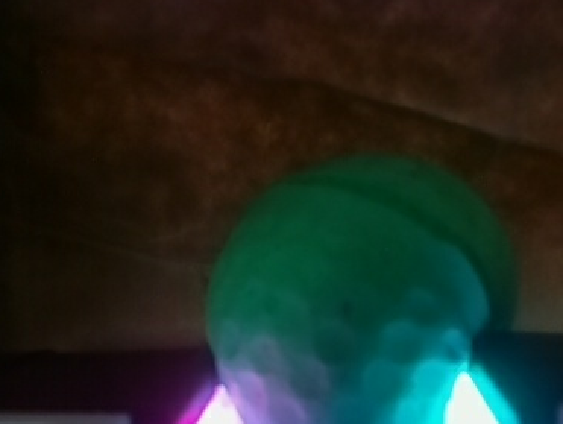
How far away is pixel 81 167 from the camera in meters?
0.076

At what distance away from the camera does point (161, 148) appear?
0.072 m

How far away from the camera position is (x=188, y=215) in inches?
2.98

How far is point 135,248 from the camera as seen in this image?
0.081m

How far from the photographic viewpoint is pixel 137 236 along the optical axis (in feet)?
0.261

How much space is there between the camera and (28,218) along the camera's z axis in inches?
3.21
